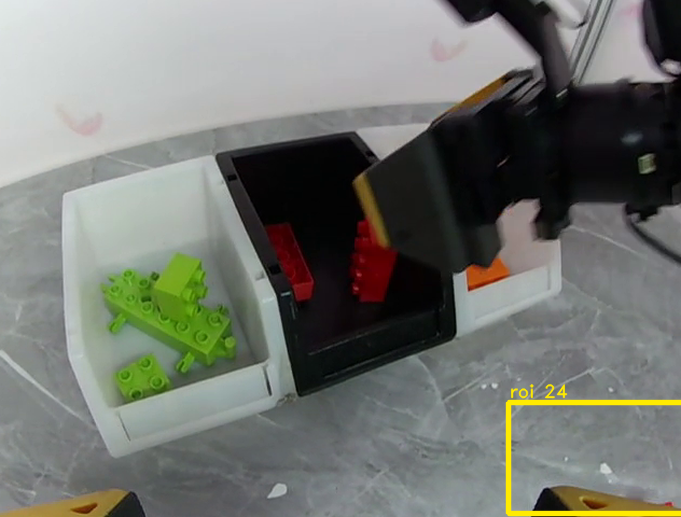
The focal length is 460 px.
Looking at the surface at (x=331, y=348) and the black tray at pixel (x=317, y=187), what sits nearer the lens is the surface at (x=331, y=348).
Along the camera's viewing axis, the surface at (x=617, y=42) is 60.1 cm out.
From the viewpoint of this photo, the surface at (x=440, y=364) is 32.6 cm away.
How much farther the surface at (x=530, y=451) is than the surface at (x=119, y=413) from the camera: 6.3 cm.
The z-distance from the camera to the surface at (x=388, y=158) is 17.5 cm.
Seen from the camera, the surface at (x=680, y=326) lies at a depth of 39.4 cm.
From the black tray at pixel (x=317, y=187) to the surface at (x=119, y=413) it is 24.4 cm.
